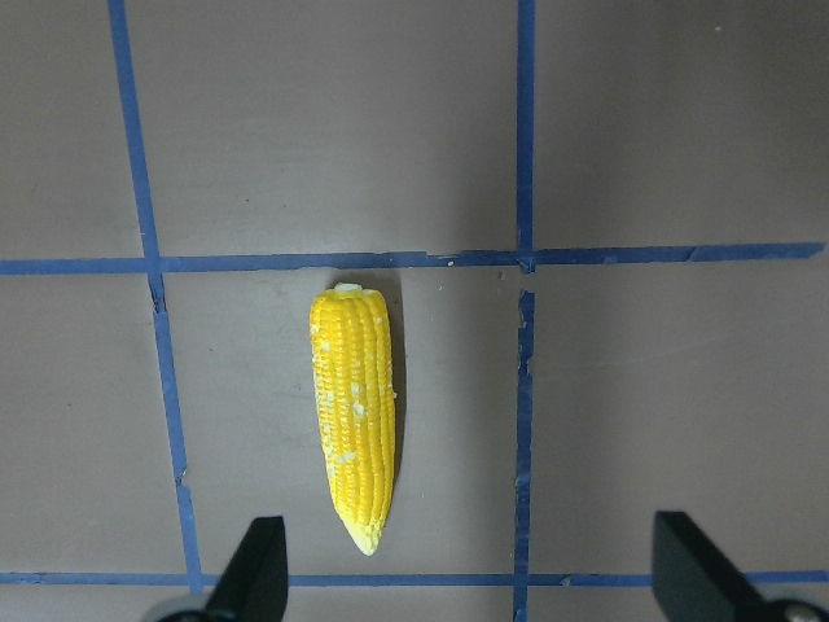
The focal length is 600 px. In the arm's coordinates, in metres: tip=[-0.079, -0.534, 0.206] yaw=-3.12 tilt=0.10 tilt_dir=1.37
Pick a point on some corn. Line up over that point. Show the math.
Corn: at (350, 316)
Where the gripper would land: (447, 325)
Error right in the picture ≈ -0.056 m
Error up in the picture ≈ 0.016 m
Picture right, in the arm's axes = (cos(yaw), sin(yaw)) = (cos(-3.12), sin(-3.12)) = (-1.000, -0.022)
Picture up, in the arm's axes = (-sin(yaw), cos(yaw)) = (0.022, -1.000)
Move = error right * picture right + error up * picture up = -0.056 * (-1.000, -0.022) + 0.016 * (0.022, -1.000) = (0.056, -0.015) m
New position = tip + move = (-0.079, -0.534) + (0.056, -0.015) = (-0.023, -0.549) m
Length of the move = sqrt(0.056^2 + (-0.015)^2) = 0.058 m
Already lined up (within 0.02 m)? 0.058 >= 0.02, so no
